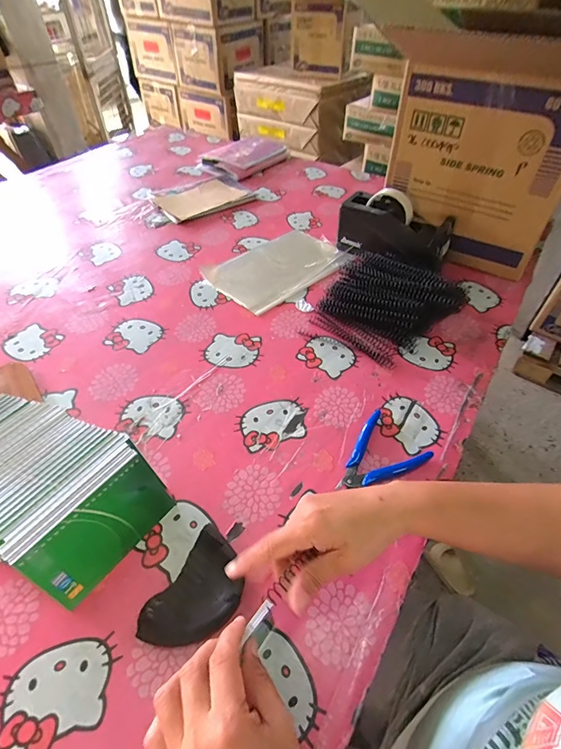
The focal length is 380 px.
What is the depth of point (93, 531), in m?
0.369
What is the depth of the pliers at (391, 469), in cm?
45.9
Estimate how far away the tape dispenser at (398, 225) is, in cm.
71.1
